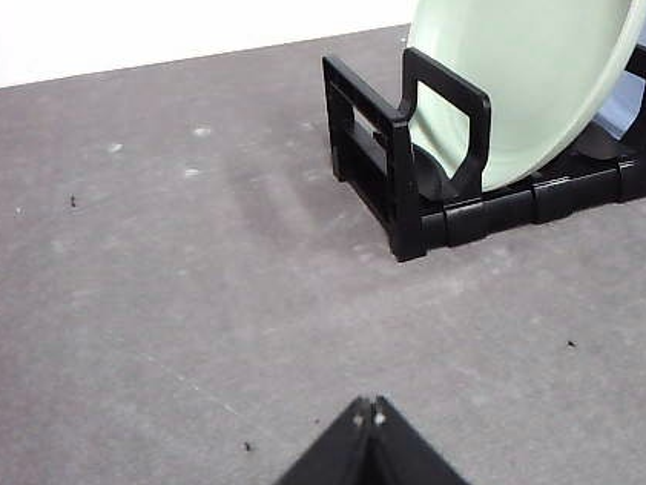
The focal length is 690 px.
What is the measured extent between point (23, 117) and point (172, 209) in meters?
0.236

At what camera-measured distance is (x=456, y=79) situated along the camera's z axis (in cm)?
37.6

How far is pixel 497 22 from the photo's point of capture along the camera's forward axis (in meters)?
0.419

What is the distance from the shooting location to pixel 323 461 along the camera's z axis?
3.97 inches

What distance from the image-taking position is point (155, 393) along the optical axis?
301mm

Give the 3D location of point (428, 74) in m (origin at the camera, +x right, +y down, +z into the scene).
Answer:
(0.062, -0.098, 0.409)

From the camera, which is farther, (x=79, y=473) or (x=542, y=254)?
(x=542, y=254)

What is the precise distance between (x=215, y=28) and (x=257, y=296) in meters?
0.436

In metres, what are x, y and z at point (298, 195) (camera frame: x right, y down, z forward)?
(-0.015, -0.029, 0.444)

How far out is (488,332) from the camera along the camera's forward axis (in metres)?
0.312

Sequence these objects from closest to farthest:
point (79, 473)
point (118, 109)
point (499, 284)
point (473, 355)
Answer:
point (79, 473) < point (473, 355) < point (499, 284) < point (118, 109)

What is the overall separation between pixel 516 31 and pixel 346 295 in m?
0.187

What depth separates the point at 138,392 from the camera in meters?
0.303

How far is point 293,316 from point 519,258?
12.3 cm

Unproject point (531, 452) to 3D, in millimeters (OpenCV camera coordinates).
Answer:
(78, 78, 251)

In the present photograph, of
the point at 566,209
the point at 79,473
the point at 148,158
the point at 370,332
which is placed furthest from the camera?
the point at 148,158

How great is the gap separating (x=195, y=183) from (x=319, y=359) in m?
0.204

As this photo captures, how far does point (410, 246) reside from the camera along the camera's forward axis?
0.368 m

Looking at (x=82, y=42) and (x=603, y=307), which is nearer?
(x=603, y=307)

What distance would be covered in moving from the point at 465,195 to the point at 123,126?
0.310 m

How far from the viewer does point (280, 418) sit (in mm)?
281

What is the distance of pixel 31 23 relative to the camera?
66.7cm

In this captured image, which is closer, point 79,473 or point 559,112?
point 79,473
